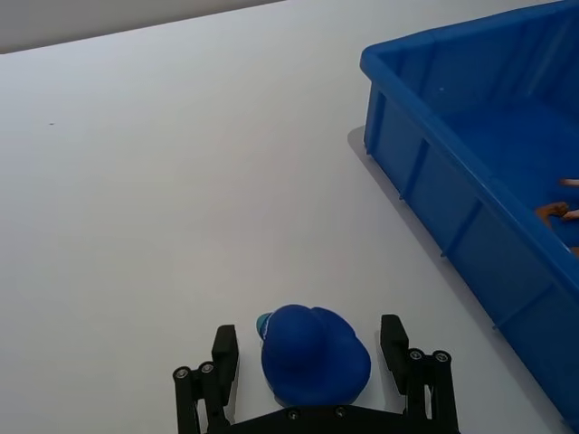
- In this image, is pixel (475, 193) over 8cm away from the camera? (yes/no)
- yes
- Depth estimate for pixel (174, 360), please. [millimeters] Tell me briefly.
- The estimated depth of pixel (174, 360) from the camera is 182mm.
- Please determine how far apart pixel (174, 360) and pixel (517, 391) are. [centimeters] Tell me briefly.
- A straight line from pixel (174, 360) to pixel (517, 391) would be 16.9cm long.
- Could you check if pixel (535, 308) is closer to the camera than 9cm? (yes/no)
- no
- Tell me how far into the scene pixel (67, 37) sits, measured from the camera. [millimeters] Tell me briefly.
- In camera coordinates, pixel (67, 37) has a depth of 369mm.
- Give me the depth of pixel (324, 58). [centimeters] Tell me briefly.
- The range from the camera to pixel (324, 58) is 33.5cm.
